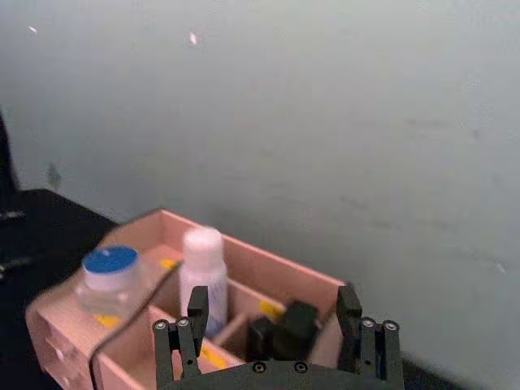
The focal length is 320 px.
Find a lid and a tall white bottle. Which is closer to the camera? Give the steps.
Lid: pixel (109, 267), depth ≈ 31.5 cm
Tall white bottle: pixel (203, 268), depth ≈ 27.7 cm
Compare the depths: 27.7 < 31.5
Closer to the camera: tall white bottle
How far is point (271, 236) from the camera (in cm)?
47.2
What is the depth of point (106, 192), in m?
0.682
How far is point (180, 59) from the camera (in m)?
0.463
